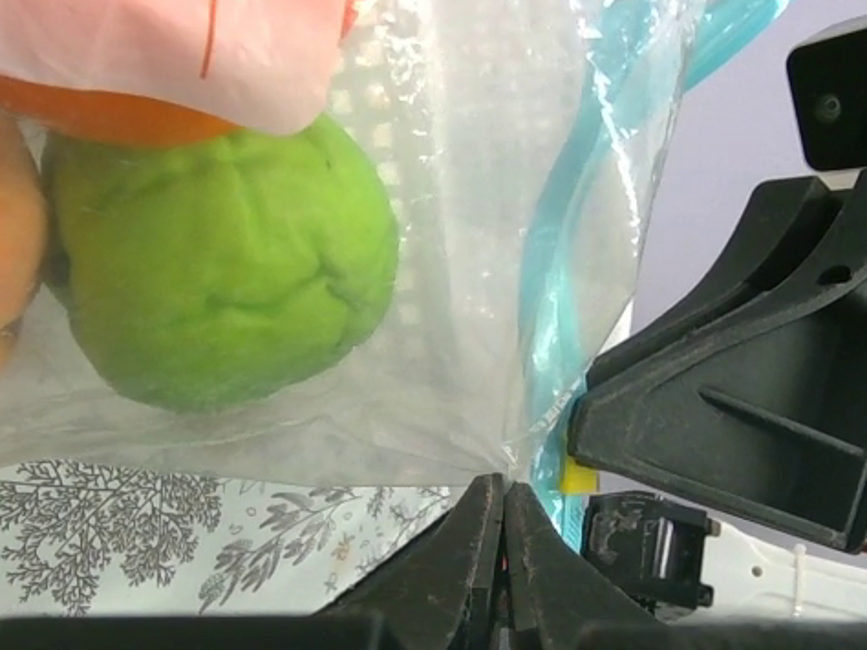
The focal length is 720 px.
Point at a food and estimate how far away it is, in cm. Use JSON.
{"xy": [233, 259], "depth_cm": 12.5}
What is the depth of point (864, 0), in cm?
61.7
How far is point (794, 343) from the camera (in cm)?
17.6
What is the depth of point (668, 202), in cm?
70.5
